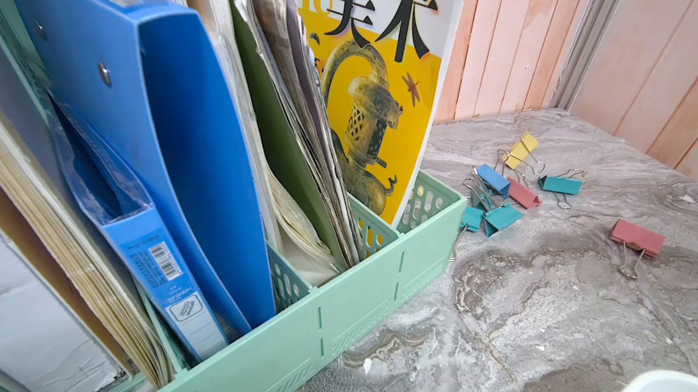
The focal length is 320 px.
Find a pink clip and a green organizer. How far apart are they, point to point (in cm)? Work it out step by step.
Pink clip: pixel (519, 191), depth ≈ 43.1 cm
Green organizer: pixel (241, 383), depth ≈ 18.9 cm
Offset in the image plane ≈ 30.8 cm
Depth offset = 43.1 - 18.9 = 24.2 cm
Total distance = √(offset in the image plane² + depth offset²) = √(30.8² + 24.2²) = 39.2 cm
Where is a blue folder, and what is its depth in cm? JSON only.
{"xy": [124, 45], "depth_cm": 9.8}
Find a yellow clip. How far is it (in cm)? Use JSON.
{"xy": [525, 146], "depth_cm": 47.7}
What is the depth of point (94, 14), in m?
0.105
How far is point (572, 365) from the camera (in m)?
0.274
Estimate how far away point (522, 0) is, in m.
0.569
